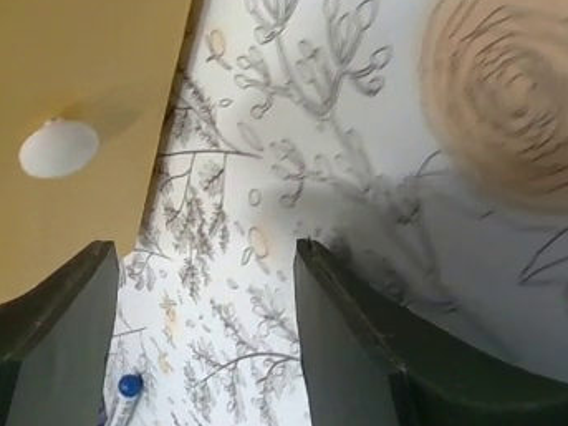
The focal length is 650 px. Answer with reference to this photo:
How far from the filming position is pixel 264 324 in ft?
0.634

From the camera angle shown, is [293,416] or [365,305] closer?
[365,305]

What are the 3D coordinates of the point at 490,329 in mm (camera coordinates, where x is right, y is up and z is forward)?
(35, -20, 118)

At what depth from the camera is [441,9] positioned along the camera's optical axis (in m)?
0.104

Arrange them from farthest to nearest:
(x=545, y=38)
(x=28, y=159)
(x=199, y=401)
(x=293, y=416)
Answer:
(x=199, y=401)
(x=293, y=416)
(x=28, y=159)
(x=545, y=38)

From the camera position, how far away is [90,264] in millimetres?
121

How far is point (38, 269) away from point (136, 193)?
46 millimetres

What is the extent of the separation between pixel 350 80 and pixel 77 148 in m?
0.081

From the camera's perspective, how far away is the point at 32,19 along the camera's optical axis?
0.440ft

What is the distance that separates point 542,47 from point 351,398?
0.055 meters

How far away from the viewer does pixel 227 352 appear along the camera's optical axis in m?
0.224

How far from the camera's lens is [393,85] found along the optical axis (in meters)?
0.118

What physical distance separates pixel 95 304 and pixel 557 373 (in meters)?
0.079

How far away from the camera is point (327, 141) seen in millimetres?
140

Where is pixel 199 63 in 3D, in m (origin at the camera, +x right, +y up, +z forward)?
(-0.023, 0.041, 0.177)

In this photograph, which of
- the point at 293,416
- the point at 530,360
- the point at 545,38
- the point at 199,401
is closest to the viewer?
the point at 545,38

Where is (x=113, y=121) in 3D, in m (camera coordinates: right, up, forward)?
(-0.049, 0.026, 0.181)

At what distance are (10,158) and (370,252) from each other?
0.322ft

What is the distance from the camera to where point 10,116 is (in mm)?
155

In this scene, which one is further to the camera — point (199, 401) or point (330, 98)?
point (199, 401)

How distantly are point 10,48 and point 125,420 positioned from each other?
0.928 feet

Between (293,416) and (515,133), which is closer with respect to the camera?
(515,133)

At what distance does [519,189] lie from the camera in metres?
0.104
